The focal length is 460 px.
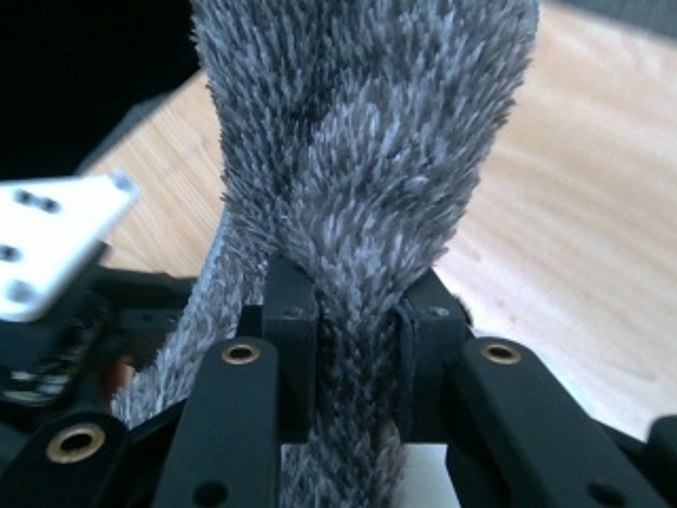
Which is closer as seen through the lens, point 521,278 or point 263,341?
point 263,341

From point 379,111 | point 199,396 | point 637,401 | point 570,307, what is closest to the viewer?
point 199,396

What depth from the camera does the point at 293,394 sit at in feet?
0.255

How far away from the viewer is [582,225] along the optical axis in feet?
0.872

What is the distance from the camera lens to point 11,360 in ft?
0.449

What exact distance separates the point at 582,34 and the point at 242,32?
0.321 m

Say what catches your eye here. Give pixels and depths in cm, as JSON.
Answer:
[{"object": "cloth", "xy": [364, 136], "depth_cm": 8.4}]

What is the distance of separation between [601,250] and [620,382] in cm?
7.0

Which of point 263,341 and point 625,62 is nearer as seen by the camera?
point 263,341

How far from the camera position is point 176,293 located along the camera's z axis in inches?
7.55

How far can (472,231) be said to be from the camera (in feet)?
0.920

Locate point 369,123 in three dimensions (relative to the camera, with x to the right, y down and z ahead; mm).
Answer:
(5, -23, 83)

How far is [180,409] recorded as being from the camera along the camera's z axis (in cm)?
6.9

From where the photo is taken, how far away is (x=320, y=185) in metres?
0.089

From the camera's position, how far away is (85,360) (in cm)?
15.8

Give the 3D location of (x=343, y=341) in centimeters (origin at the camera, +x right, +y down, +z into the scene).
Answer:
(0.1, 1.6, 8.4)

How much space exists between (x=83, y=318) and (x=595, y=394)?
0.755ft
